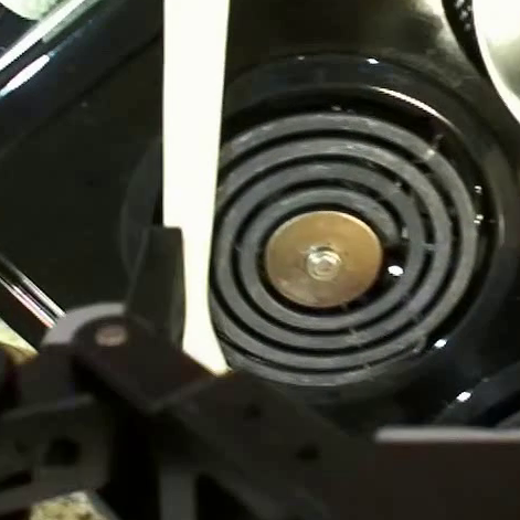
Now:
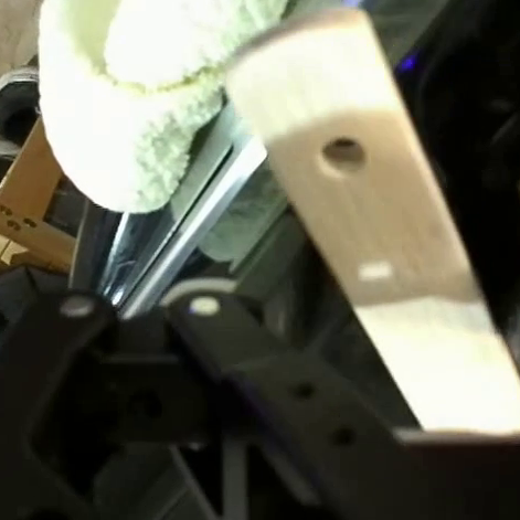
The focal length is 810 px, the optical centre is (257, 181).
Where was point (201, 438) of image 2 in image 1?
on the gripper
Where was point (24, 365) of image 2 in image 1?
on the gripper
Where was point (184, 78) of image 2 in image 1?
out of view
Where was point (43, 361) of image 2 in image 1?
on the gripper
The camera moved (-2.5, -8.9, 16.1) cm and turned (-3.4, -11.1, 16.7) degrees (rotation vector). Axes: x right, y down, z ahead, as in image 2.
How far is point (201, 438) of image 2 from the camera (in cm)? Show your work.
Match in image 1: it moves with the camera, so can't triangulate
Depth by eye: about 11.9 cm
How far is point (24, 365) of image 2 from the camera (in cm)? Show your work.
Match in image 1: it moves with the camera, so can't triangulate
Depth by eye: about 10.6 cm
